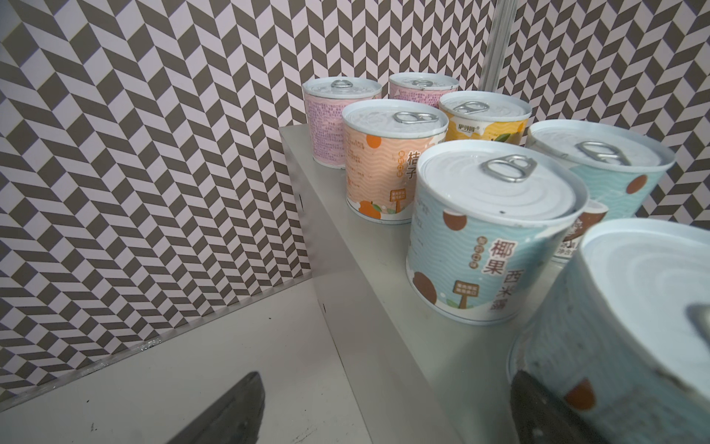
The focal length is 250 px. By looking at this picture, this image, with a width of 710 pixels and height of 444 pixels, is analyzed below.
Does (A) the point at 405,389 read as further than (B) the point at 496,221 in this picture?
Yes

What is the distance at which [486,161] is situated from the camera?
12.8cm

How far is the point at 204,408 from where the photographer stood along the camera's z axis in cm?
40.2

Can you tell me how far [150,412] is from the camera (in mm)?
398

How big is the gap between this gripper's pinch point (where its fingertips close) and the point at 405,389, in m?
0.060

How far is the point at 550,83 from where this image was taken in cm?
52.5

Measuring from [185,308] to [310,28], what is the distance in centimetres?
54.6

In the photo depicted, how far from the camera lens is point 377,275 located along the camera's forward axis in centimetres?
15.3

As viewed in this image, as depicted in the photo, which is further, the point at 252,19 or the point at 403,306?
the point at 252,19

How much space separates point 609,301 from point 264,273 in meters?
0.609

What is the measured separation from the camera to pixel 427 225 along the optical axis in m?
0.116

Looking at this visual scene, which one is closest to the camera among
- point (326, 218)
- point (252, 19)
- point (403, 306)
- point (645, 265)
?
point (645, 265)

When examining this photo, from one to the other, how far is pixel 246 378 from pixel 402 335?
70mm

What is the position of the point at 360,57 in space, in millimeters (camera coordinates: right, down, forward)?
(-39, -317, 449)

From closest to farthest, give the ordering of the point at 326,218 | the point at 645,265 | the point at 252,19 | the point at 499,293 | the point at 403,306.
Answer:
the point at 645,265
the point at 499,293
the point at 403,306
the point at 326,218
the point at 252,19

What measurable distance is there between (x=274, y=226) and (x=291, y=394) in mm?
302

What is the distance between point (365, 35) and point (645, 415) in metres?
0.542

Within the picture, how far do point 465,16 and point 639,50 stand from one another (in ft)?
1.001

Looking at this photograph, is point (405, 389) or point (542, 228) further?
point (405, 389)

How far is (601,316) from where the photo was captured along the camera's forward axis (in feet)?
0.214

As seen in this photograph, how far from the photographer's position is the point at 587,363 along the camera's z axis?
0.228 ft

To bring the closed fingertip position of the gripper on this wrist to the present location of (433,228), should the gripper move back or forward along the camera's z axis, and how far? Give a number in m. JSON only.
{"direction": "forward", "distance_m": 0.018}

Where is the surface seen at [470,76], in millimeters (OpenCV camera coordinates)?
(215, -382, 604)

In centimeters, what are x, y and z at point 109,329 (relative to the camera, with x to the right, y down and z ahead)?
(-50.2, 14.7, 45.1)

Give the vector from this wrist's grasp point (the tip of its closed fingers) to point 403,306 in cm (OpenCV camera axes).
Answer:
(1.3, -1.8, 4.3)

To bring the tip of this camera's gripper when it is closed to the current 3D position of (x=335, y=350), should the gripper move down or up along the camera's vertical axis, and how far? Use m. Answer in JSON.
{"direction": "down", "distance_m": 0.143}

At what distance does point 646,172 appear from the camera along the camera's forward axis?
12.7 centimetres
